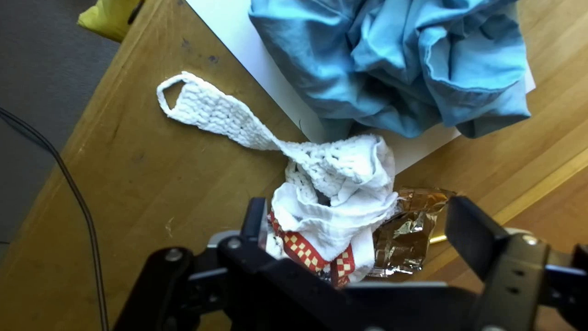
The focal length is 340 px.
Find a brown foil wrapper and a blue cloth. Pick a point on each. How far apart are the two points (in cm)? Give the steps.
Brown foil wrapper: pixel (404, 239), depth ≈ 44.2 cm
Blue cloth: pixel (390, 65), depth ≈ 22.9 cm
Difference across the image ≈ 18.2 cm
Depth difference = 44.2 − 22.9 = 21.3 cm
Total distance = √(difference across the image² + depth difference²) = √(18.2² + 21.3²) = 28.0 cm
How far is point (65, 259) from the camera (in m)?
0.41
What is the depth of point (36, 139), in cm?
116.8
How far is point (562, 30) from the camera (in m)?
0.32
